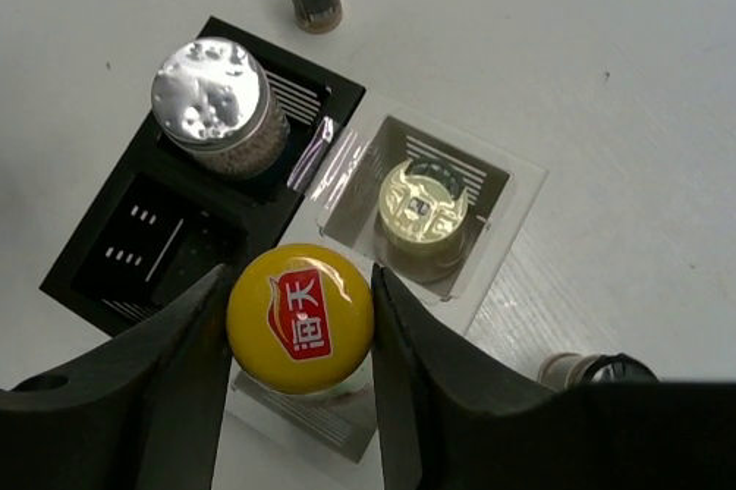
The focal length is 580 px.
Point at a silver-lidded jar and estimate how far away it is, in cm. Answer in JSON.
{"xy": [216, 107], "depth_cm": 28.1}
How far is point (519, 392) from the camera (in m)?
0.072
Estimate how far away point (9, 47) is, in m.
0.517
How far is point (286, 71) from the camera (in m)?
0.330
